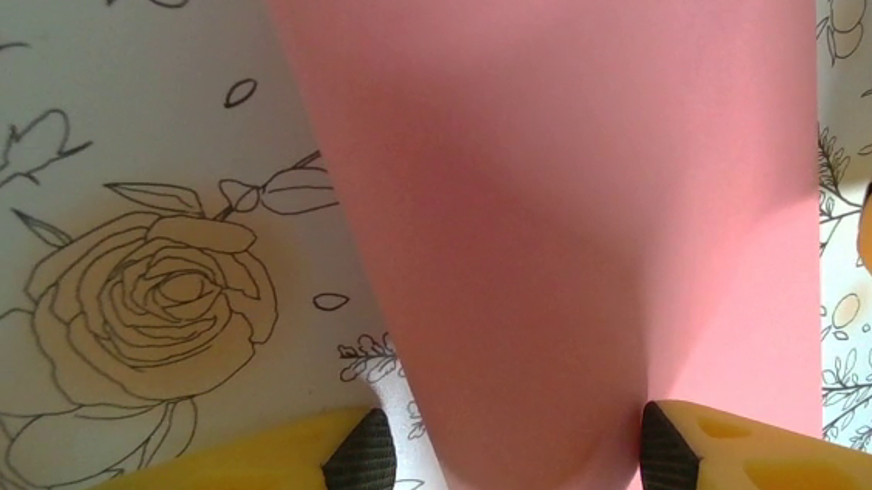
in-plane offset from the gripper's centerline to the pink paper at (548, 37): Right: 0 centimeters and up: 6 centimeters.
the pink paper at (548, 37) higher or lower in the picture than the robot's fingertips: Higher.
